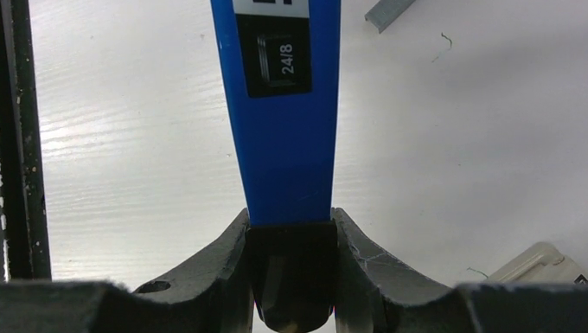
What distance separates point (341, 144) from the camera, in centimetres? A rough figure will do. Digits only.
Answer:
23
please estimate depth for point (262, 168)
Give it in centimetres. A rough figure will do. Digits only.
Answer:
10
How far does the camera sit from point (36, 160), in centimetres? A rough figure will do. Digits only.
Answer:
30
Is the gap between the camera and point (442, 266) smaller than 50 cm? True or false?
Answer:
True
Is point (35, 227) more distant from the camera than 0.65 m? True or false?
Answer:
False
